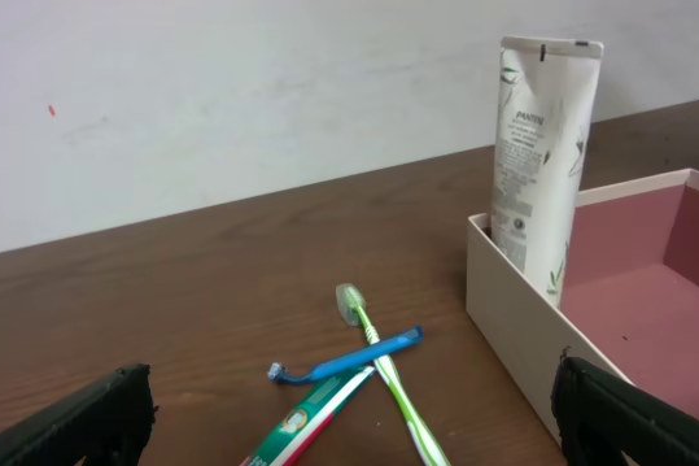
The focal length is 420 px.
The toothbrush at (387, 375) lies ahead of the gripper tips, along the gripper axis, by 6.1 inches.
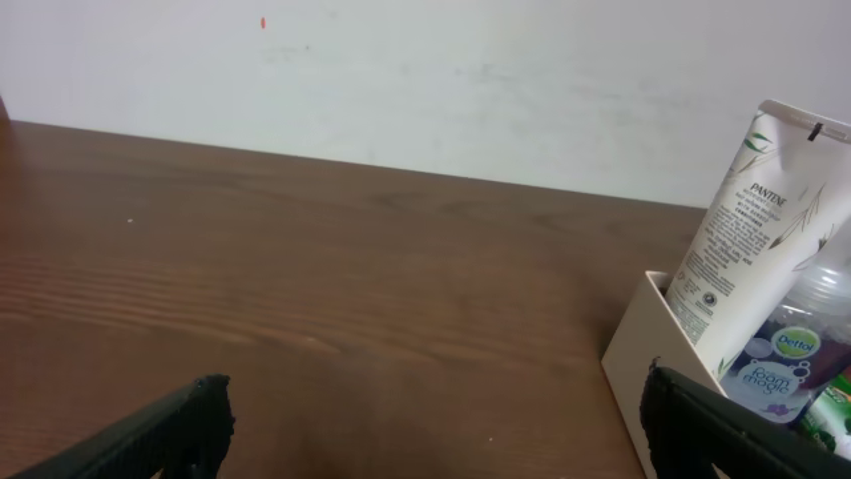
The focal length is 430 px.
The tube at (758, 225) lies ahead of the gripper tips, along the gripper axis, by 5.4 inches.
